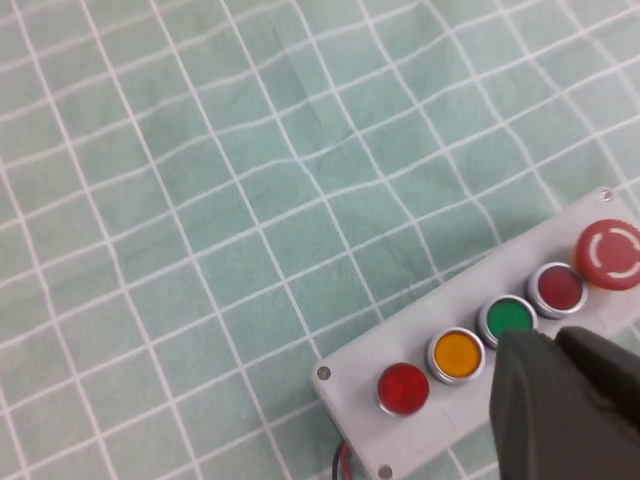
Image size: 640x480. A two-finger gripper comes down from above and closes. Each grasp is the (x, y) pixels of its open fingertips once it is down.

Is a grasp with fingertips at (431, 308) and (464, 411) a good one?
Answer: Yes

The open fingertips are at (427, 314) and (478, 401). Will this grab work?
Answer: Yes

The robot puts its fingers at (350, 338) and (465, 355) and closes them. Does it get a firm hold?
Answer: No

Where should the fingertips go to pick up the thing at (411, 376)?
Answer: [[379, 347], [422, 434]]

